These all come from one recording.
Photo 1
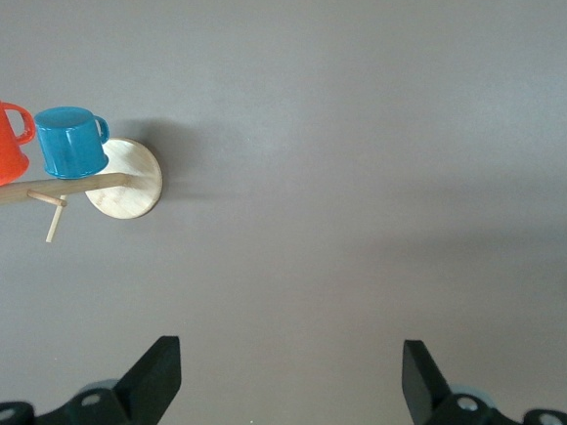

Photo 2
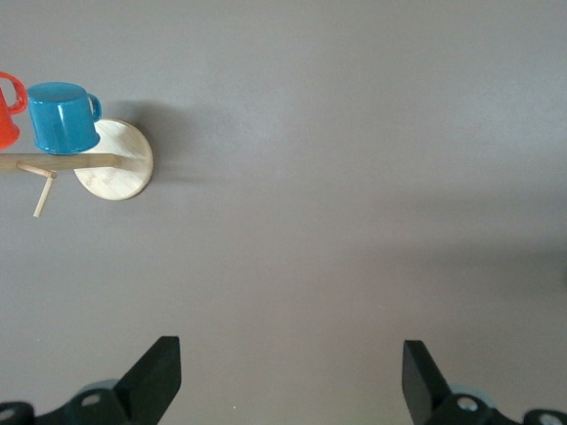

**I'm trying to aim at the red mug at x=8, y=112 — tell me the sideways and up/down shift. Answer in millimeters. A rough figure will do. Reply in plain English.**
Move 294 mm to the left and 148 mm up to align with the red mug at x=8, y=112.

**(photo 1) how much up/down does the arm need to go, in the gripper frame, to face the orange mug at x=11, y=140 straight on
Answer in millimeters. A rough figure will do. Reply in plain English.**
Move 119 mm up.

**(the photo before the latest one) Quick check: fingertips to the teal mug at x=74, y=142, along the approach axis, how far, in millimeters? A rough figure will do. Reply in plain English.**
Something like 306 mm.

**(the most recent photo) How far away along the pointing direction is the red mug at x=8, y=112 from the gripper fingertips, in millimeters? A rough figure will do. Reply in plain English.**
220 mm in the pointing direction.

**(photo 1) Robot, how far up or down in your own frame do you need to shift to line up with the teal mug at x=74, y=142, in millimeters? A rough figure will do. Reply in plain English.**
Go 129 mm up.

